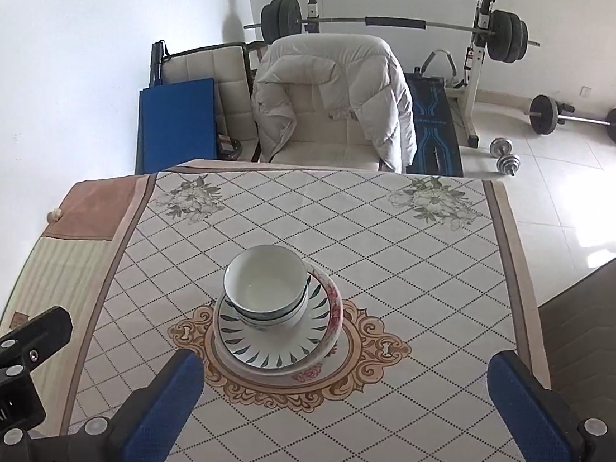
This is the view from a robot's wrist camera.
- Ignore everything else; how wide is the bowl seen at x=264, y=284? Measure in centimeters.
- About 11.7 centimeters across.
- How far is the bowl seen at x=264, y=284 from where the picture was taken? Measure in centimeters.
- 47.1 centimeters, roughly.
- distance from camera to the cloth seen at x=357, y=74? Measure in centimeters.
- 106.0 centimeters, roughly.
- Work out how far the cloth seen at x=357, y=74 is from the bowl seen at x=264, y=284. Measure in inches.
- I'd say 35.2 inches.
